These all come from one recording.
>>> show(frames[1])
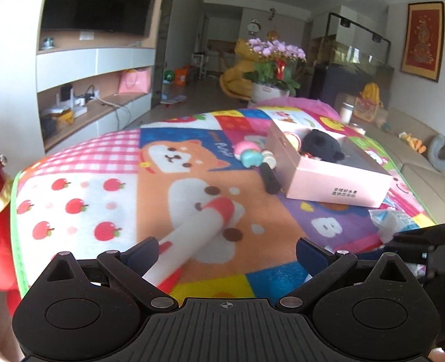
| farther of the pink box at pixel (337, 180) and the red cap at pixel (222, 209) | The pink box. |
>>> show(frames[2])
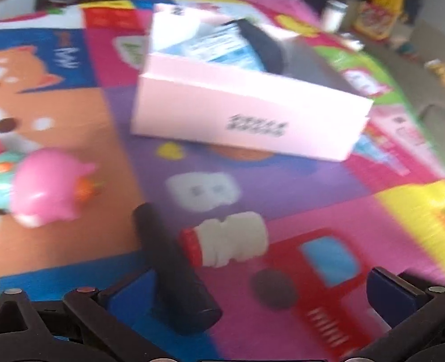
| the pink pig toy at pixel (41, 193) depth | 152 millimetres. |
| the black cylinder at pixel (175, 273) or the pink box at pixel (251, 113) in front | The black cylinder. |
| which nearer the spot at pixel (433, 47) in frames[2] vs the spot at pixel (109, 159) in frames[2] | The spot at pixel (109, 159) in frames[2]. |
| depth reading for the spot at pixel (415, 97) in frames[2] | 1229 millimetres. |
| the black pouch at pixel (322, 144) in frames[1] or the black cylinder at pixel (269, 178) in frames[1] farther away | The black pouch. |
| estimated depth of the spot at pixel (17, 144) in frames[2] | 212 millimetres. |
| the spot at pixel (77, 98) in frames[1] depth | 1345 millimetres. |
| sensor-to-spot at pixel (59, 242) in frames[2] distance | 165 millimetres. |
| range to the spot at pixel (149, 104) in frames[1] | 2267 millimetres. |
